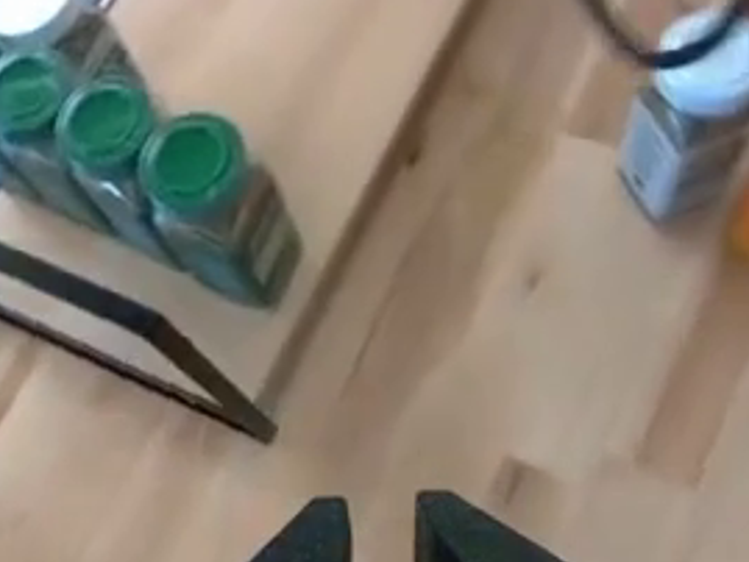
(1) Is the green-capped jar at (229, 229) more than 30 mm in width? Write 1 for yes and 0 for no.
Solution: 1
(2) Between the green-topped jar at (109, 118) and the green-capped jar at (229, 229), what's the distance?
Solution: roughly 68 mm
